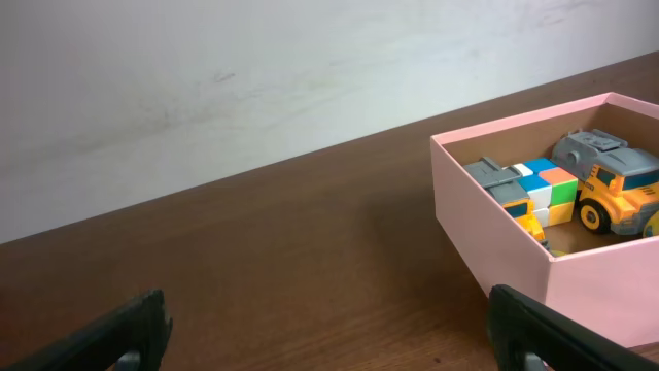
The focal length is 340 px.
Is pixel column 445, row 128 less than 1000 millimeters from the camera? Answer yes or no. Yes.
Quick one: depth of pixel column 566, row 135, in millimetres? 345
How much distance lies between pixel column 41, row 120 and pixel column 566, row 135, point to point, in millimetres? 720
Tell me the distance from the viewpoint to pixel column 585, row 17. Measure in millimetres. 619
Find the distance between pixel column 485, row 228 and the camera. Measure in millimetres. 254
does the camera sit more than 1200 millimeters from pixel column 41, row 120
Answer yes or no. No.
